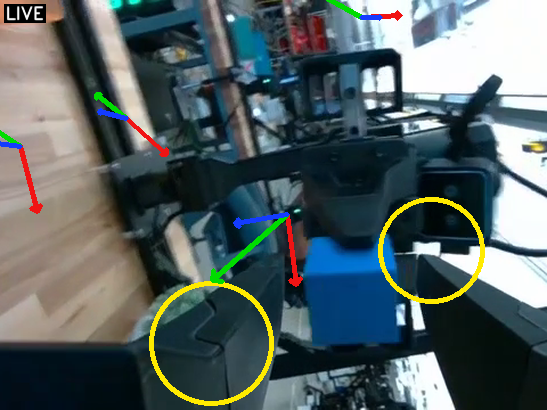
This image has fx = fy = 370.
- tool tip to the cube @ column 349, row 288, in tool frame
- The cube @ column 349, row 288 is 0.002 metres left, 0.011 metres down and 0.009 metres forward.
